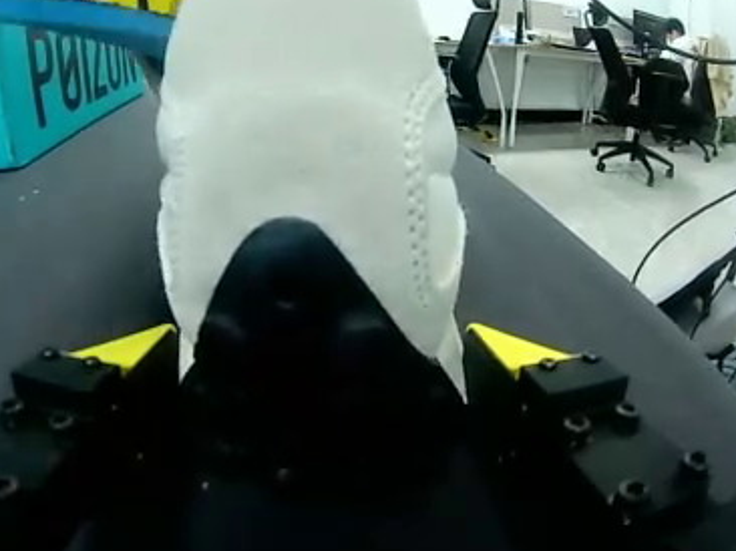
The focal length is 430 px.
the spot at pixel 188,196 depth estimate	79 millimetres
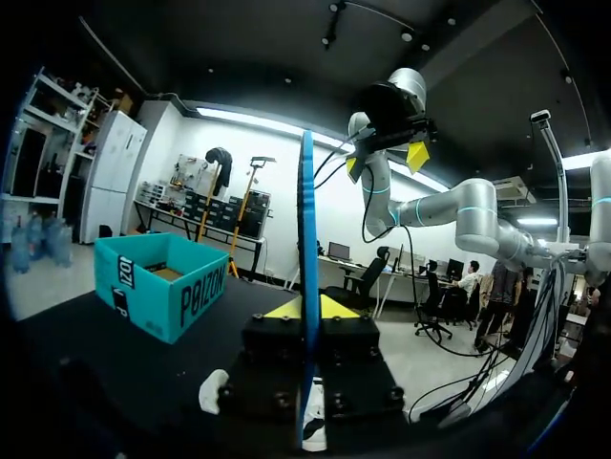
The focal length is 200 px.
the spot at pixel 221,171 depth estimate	2543 millimetres
